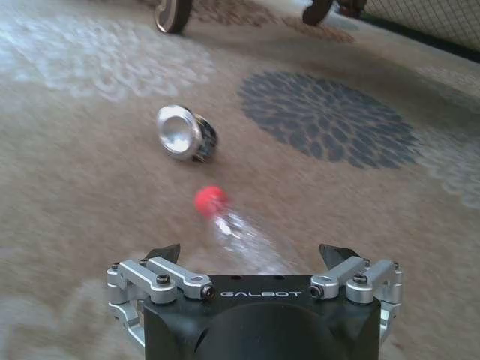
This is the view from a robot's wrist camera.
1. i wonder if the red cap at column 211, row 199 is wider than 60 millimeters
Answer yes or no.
No
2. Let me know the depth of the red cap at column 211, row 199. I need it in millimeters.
Approx. 285 millimeters
